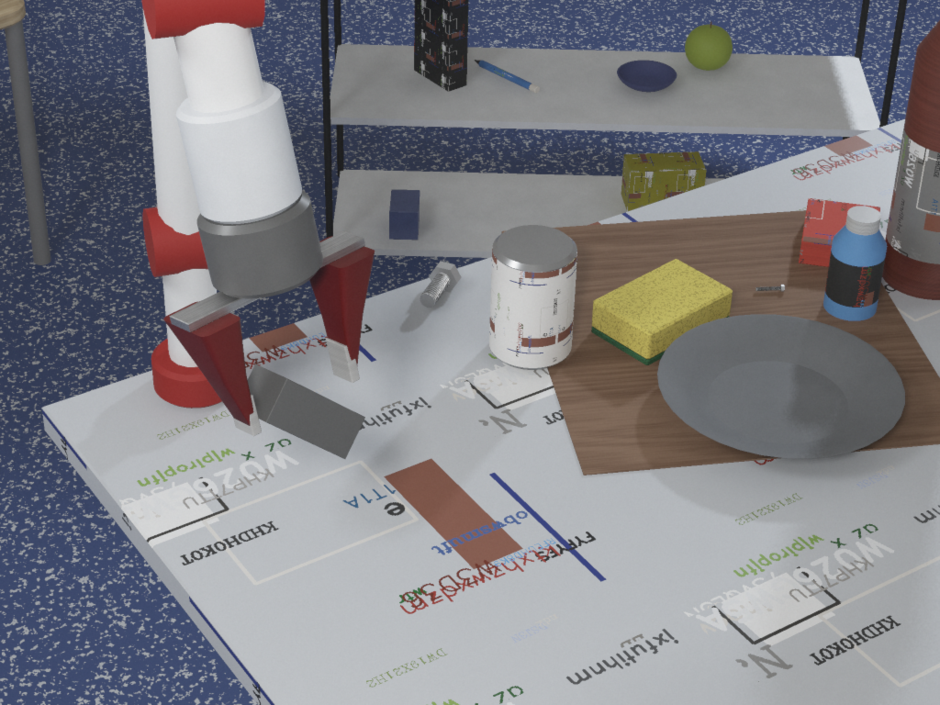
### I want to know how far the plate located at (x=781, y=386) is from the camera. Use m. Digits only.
1.72

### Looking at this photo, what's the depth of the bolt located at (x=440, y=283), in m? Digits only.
1.83

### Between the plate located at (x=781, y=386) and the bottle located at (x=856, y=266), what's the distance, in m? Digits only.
0.14

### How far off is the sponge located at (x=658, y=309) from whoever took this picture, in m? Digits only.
1.76

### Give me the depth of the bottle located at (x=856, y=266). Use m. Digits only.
1.78

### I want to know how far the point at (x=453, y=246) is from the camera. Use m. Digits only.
3.27

